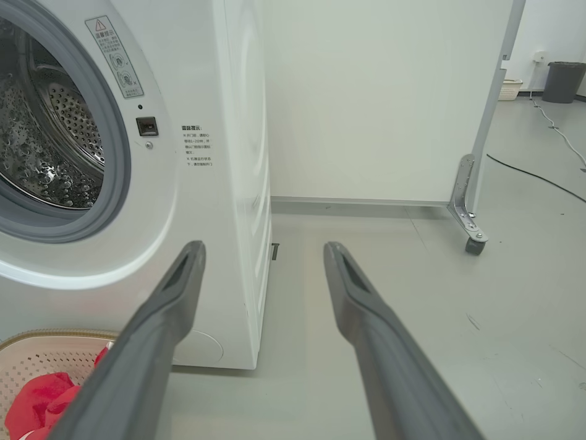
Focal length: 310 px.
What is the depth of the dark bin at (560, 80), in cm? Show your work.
Actual size: about 23.1 cm
Opposite edges: (547, 78), (580, 85)
Size in pixels = sqrt((580 - 547)^2 + (85 - 78)^2) = 34 px
Depth = focal length * actual size / size in pixels = 310 * 23.1 / 34 = 210.6 cm
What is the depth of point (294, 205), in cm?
109.3
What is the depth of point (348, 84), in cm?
76.6
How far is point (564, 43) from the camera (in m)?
2.24
